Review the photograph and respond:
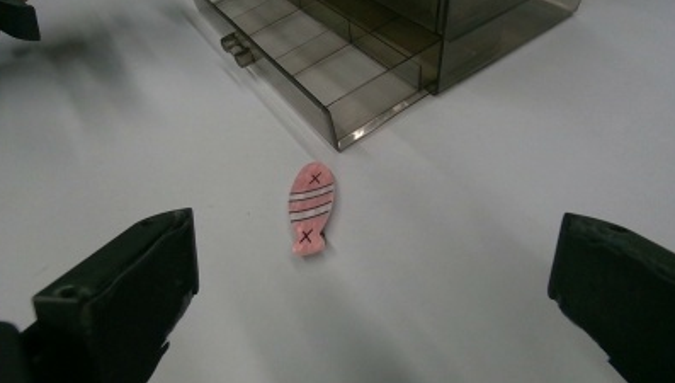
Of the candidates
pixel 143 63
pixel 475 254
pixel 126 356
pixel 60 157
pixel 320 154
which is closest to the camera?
pixel 126 356

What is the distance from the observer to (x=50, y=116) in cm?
26.9

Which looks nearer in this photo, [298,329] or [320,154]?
[298,329]

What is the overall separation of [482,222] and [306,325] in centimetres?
9.1

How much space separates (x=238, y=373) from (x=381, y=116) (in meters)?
0.150

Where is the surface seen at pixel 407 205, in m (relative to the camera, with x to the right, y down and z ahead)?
(0.034, 0.007, 0.180)

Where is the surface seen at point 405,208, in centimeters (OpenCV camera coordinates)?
(3.3, 0.8, 17.9)

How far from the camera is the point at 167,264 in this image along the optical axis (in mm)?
72

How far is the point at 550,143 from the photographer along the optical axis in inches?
7.51

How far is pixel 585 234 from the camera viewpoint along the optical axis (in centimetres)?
7.7

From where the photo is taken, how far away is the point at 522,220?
16.7 cm

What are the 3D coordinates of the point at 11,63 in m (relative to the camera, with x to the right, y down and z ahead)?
(-0.291, -0.114, 0.326)

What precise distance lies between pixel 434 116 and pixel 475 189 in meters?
0.055

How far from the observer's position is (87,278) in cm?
5.7

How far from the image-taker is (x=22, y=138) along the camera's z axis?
0.845 ft

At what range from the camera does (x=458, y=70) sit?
219 millimetres

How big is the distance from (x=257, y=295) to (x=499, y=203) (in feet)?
0.390

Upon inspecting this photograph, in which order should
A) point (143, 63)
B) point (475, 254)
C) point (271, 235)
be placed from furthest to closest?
point (143, 63), point (271, 235), point (475, 254)

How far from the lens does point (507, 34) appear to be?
0.225m

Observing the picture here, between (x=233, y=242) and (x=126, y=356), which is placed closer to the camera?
(x=126, y=356)

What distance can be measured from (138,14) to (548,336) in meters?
0.406

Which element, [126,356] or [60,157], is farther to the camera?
[60,157]

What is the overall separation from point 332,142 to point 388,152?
31mm
